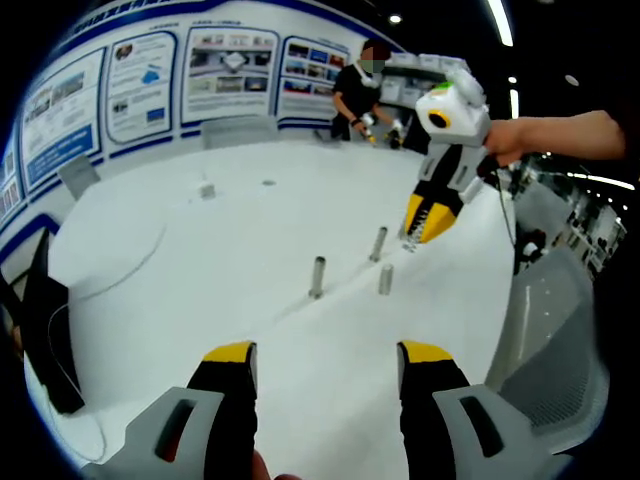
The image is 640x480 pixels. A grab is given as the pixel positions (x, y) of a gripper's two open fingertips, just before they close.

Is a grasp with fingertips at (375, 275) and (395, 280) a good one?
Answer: Yes

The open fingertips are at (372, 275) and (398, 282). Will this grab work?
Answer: Yes

